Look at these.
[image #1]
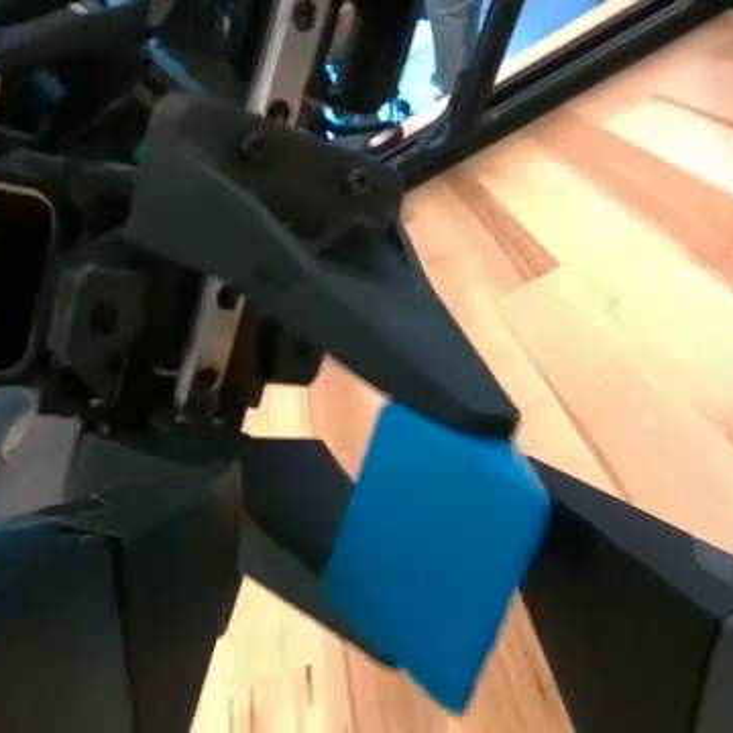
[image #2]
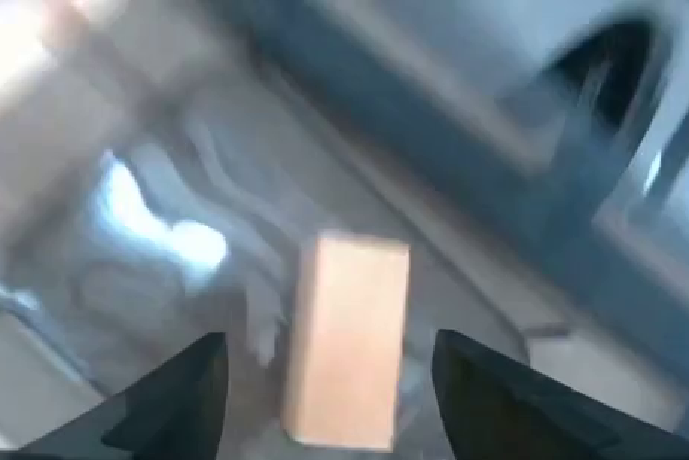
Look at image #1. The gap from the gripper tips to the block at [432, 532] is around 1.6 centimeters.
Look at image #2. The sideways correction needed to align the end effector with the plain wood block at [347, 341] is 0.6 centimeters right.
